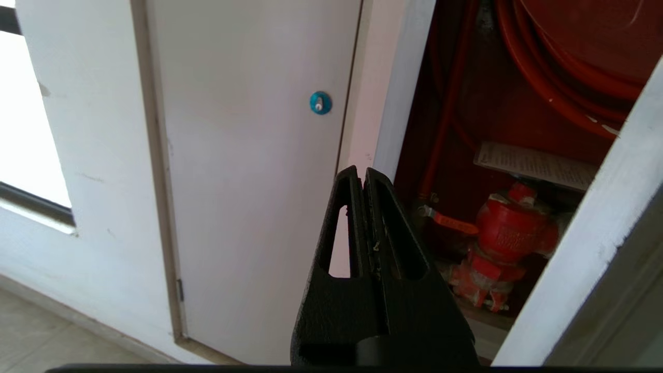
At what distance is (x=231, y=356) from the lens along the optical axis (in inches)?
49.88

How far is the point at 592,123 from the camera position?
464 millimetres

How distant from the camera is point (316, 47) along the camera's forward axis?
2.302 ft

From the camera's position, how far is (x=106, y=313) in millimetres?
1405

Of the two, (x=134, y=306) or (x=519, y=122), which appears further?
(x=134, y=306)

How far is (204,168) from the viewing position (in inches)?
37.24

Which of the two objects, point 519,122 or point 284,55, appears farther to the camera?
point 284,55

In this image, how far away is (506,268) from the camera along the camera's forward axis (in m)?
0.576

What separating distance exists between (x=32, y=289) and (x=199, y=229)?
45.99 inches

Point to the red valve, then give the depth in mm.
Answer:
(510, 231), 538 mm

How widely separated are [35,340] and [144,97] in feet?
4.295

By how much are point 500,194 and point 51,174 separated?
5.063ft

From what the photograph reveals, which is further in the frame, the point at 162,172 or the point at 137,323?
the point at 137,323

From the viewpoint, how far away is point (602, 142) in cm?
54.6

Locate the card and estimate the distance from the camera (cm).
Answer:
(536, 165), 51.2 cm

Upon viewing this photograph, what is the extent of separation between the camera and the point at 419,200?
0.615 meters

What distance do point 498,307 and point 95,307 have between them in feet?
5.164

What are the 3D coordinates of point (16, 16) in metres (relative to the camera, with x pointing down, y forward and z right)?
(-0.481, 0.954, -0.904)

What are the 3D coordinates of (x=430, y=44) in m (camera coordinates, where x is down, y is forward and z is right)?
(-0.225, 0.534, 0.153)
